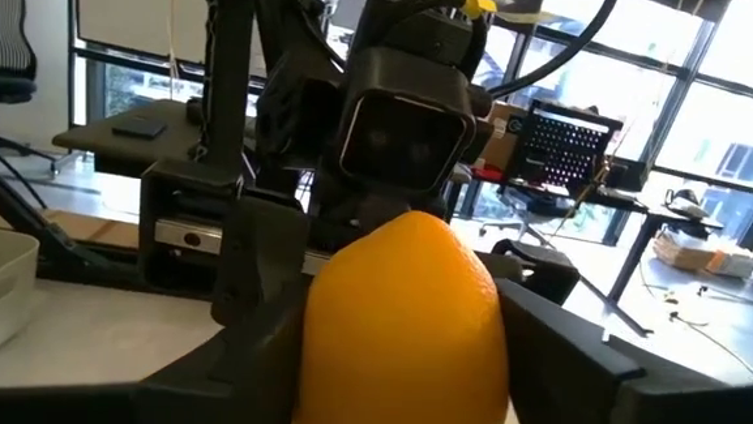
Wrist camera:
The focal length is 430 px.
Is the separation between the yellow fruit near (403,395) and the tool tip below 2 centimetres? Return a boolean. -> false
